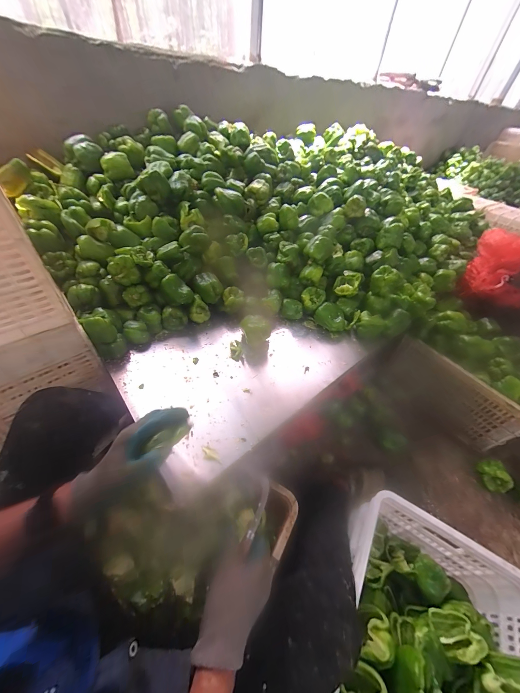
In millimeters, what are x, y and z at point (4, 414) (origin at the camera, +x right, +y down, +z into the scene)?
(-632, 170, 608)

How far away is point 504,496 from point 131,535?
1300 millimetres

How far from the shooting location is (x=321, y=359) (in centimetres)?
76.2

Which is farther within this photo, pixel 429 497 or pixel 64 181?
pixel 429 497

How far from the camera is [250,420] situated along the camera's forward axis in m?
0.606

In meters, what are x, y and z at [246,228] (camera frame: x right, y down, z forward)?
(-0.048, -0.436, 0.896)

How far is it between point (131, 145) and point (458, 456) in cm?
175.8

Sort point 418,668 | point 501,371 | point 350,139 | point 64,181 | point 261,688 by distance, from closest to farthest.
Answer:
point 261,688 → point 418,668 → point 64,181 → point 501,371 → point 350,139

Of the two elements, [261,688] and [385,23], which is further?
[385,23]

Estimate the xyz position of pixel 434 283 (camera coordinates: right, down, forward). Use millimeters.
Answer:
(774, -276, 1068)

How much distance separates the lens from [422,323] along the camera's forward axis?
3.160 feet

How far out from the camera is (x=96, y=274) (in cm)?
73.1

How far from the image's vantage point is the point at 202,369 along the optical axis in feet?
2.328

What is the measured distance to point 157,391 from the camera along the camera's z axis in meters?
0.650

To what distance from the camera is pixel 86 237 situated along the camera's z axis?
28.44 inches

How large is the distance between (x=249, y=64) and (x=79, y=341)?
1.360m

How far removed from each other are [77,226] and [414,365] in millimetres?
1270

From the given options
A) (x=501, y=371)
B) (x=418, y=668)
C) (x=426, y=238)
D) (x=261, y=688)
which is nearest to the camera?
(x=261, y=688)

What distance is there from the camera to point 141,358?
0.723 m

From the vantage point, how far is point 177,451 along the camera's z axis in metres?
0.549

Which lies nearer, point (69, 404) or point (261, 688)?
point (261, 688)

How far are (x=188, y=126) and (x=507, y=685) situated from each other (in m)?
1.712

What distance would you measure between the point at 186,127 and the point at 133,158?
243 mm
